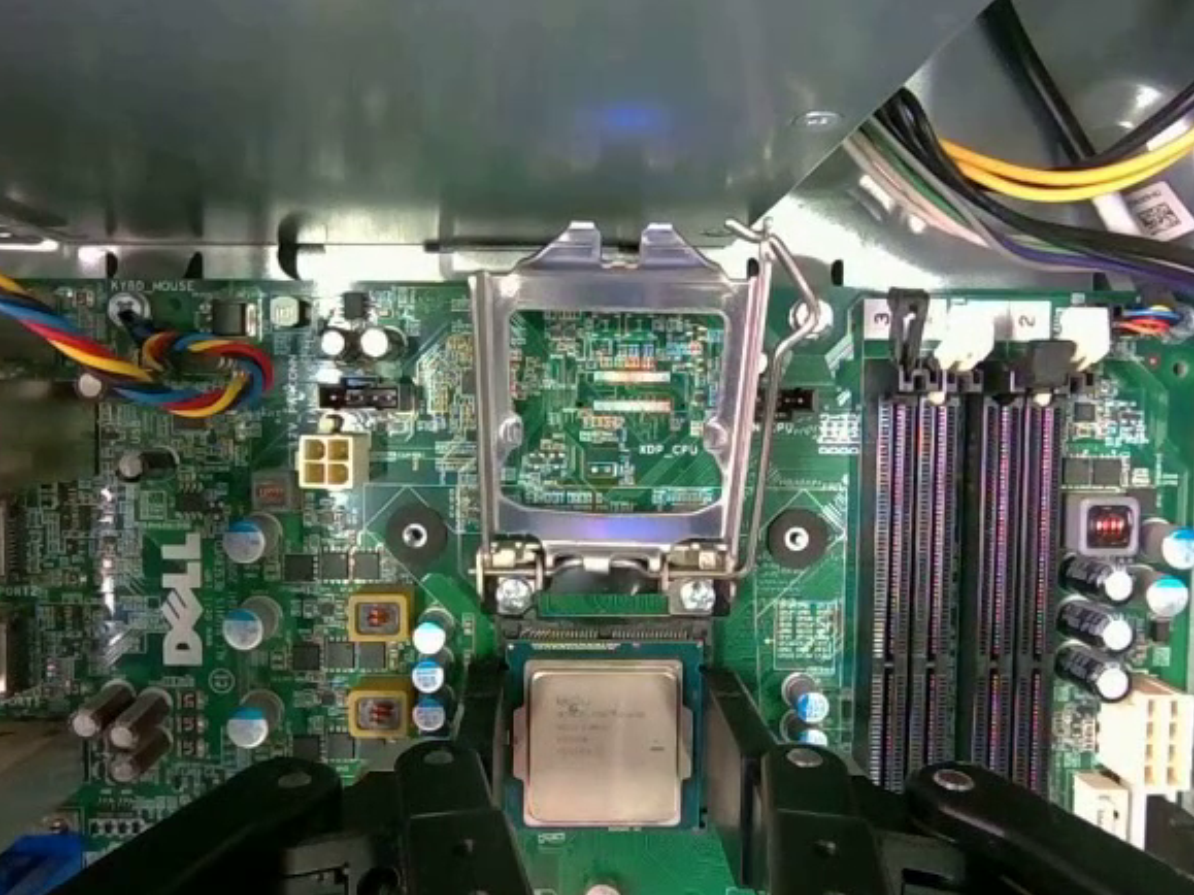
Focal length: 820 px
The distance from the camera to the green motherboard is 160 mm.
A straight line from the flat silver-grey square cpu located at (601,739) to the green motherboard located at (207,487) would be 91 mm long.
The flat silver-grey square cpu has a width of 29 mm.
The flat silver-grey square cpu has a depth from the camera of 156 mm.
